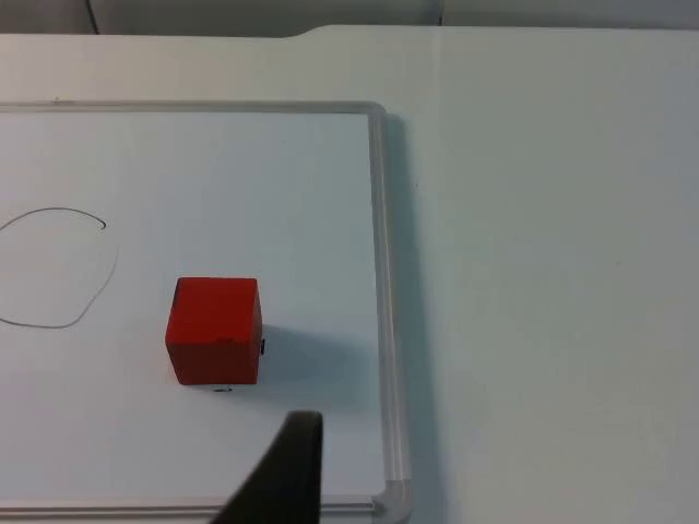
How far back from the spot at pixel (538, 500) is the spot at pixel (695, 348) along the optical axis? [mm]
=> Looks like 69 mm.
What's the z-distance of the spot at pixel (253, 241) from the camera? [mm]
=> That's 509 mm.
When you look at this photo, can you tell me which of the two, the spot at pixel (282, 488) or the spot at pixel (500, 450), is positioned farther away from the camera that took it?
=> The spot at pixel (500, 450) is further away.
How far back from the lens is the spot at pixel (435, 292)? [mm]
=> 486 mm.
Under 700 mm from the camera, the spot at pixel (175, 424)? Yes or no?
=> yes
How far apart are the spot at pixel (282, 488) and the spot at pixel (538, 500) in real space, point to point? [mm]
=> I'd say 335 mm.
